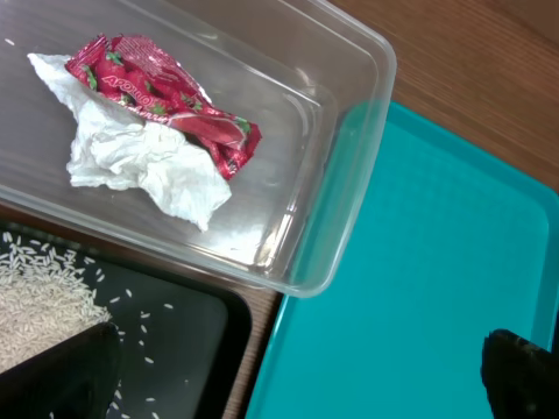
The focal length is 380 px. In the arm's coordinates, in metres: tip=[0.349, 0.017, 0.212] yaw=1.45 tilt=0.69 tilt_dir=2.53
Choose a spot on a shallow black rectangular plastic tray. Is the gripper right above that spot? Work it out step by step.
Shallow black rectangular plastic tray: pixel (192, 339)
Going straight down, the gripper lands at: (201, 290)
Error right in the picture ≈ -0.004 m
Error up in the picture ≈ -0.038 m
Picture right, in the arm's axes = (cos(yaw), sin(yaw)) = (cos(1.45), sin(1.45)) = (0.121, 0.993)
Picture up, in the arm's axes = (-sin(yaw), cos(yaw)) = (-0.993, 0.121)
Move = error right × picture right + error up × picture up = -0.004 × (0.121, 0.993) + (-0.038) × (-0.993, 0.121) = (0.037, -0.009) m
Target = tip + move = (0.349, 0.017) + (0.037, -0.009) = (0.386, 0.008) m
Distance to move = √(0.037² + (-0.009)²) = 0.038 m
Lined up (within 0.02 m)? 0.038 ≥ 0.02, so no
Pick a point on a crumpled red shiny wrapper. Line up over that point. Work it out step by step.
Crumpled red shiny wrapper: pixel (164, 98)
Going straight down, the gripper lands at: (201, 290)
Error right in the picture ≈ -0.036 m
Error up in the picture ≈ 0.136 m
Picture right, in the arm's axes = (cos(yaw), sin(yaw)) = (cos(1.45), sin(1.45)) = (0.121, 0.993)
Picture up, in the arm's axes = (-sin(yaw), cos(yaw)) = (-0.993, 0.121)
Move = error right × picture right + error up × picture up = -0.036 × (0.121, 0.993) + 0.136 × (-0.993, 0.121) = (-0.139, -0.019) m
Target = tip + move = (0.349, 0.017) + (-0.139, -0.019) = (0.210, -0.002) m
Distance to move = √((-0.139)² + (-0.019)²) = 0.140 m
Already lined up (within 0.02 m)? 0.140 ≥ 0.02, so no
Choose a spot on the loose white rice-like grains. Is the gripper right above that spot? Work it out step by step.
Loose white rice-like grains: pixel (0, 307)
Going straight down, the gripper lands at: (201, 290)
Error right in the picture ≈ -0.129 m
Error up in the picture ≈ -0.010 m
Picture right, in the arm's axes = (cos(yaw), sin(yaw)) = (cos(1.45), sin(1.45)) = (0.121, 0.993)
Picture up, in the arm's axes = (-sin(yaw), cos(yaw)) = (-0.993, 0.121)
Move = error right × picture right + error up × picture up = -0.129 × (0.121, 0.993) + (-0.010) × (-0.993, 0.121) = (-0.006, -0.129) m
Target = tip + move = (0.349, 0.017) + (-0.006, -0.129) = (0.343, -0.112) m
Distance to move = √((-0.006)² + (-0.129)²) = 0.129 m
Lined up (within 0.02 m)? 0.129 ≥ 0.02, so no
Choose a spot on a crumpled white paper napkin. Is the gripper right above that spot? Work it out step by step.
Crumpled white paper napkin: pixel (146, 169)
Going straight down, the gripper lands at: (201, 290)
Error right in the picture ≈ -0.045 m
Error up in the picture ≈ 0.085 m
Picture right, in the arm's axes = (cos(yaw), sin(yaw)) = (cos(1.45), sin(1.45)) = (0.121, 0.993)
Picture up, in the arm's axes = (-sin(yaw), cos(yaw)) = (-0.993, 0.121)
Move = error right × picture right + error up × picture up = -0.045 × (0.121, 0.993) + 0.085 × (-0.993, 0.121) = (-0.090, -0.034) m
Target = tip + move = (0.349, 0.017) + (-0.090, -0.034) = (0.259, -0.017) m
Distance to move = √((-0.090)² + (-0.034)²) = 0.096 m
Lined up (within 0.02 m)? 0.096 ≥ 0.02, so no
